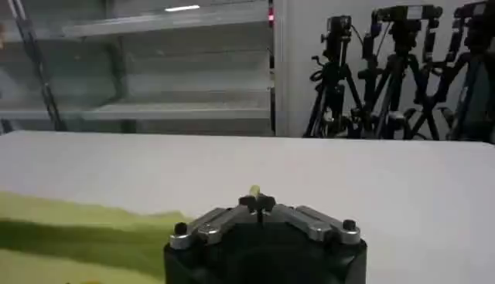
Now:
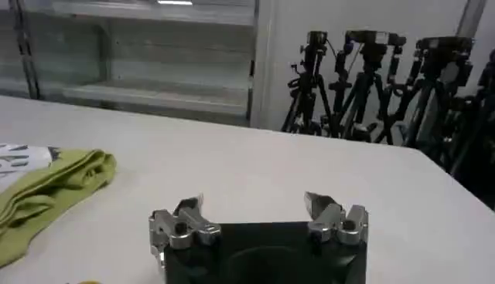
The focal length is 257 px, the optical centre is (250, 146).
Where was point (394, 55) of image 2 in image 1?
[429, 30]
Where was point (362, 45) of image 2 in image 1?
[391, 24]
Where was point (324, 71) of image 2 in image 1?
[351, 59]
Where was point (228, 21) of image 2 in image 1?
[240, 20]
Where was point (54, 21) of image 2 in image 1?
[66, 45]
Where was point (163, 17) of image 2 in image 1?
[173, 25]
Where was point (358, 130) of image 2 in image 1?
[394, 118]
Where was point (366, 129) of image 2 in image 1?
[403, 116]
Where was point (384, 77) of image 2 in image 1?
[419, 56]
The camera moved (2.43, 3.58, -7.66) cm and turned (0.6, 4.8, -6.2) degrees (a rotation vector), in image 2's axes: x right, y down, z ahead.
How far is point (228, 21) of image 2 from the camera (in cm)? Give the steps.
In image 1: (240, 20)
Lens distortion: small
Corrected for the turn = (240, 20) rotated by (-0.6, -4.8, 6.2) degrees = (232, 21)
Disparity in x = 232 − 228 = 4 px, too small to triangulate
Estimated depth ≈ 102.1 cm
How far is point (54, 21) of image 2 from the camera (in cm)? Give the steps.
In image 1: (66, 45)
Lens distortion: small
Corrected for the turn = (66, 45) rotated by (-0.6, -4.8, 6.2) degrees = (45, 20)
Disparity in x = 45 − 54 = -9 px, too small to triangulate
Estimated depth ≈ 115.0 cm
